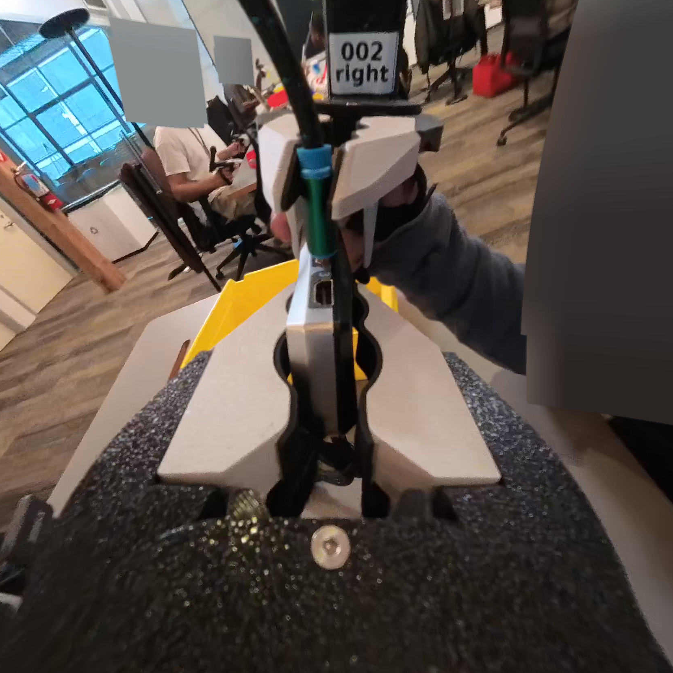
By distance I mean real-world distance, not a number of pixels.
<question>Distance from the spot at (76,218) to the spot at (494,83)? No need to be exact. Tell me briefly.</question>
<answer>~4.9 meters</answer>
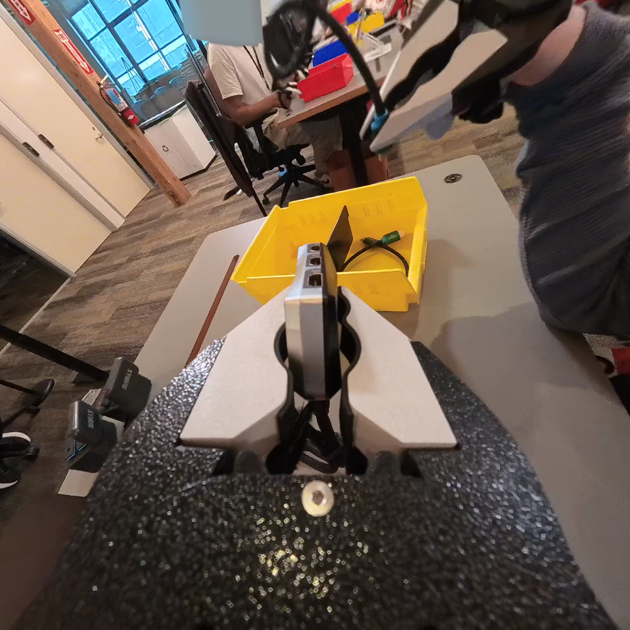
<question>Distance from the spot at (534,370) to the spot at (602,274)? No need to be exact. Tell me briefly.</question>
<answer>~0.1 meters</answer>
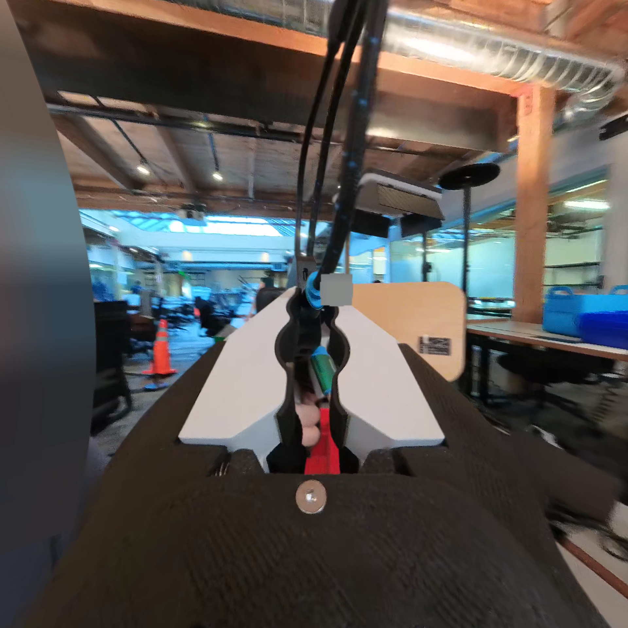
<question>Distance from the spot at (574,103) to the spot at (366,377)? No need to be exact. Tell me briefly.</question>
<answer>~3.7 meters</answer>
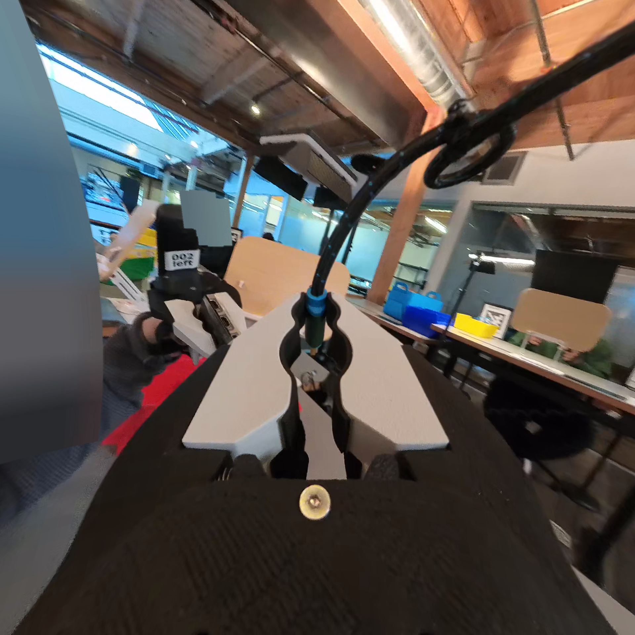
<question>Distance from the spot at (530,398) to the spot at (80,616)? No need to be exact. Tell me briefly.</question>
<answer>~1.9 meters</answer>
